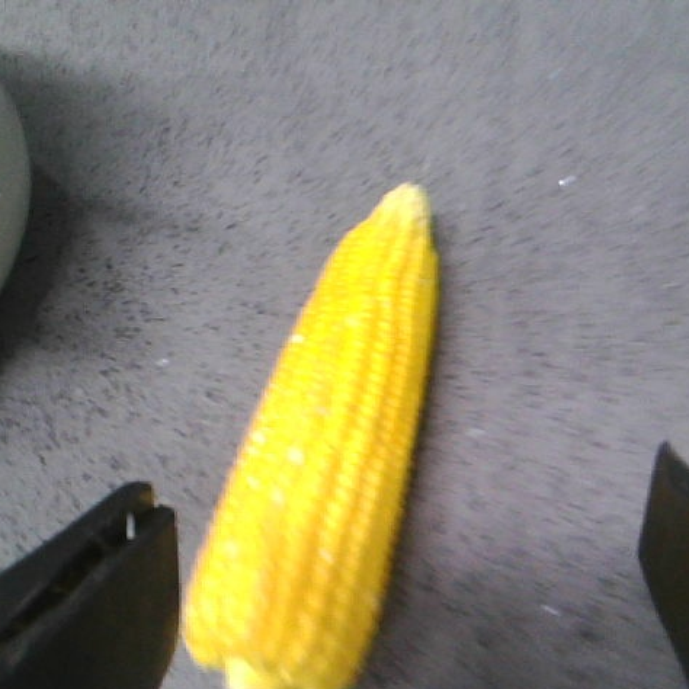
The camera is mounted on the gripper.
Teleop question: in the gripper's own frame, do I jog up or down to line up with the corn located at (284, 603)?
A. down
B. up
A.
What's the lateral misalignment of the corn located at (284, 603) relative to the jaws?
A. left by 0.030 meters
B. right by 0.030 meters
A.
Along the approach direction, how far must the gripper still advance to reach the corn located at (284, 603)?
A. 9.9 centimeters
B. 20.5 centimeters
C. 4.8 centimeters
C.
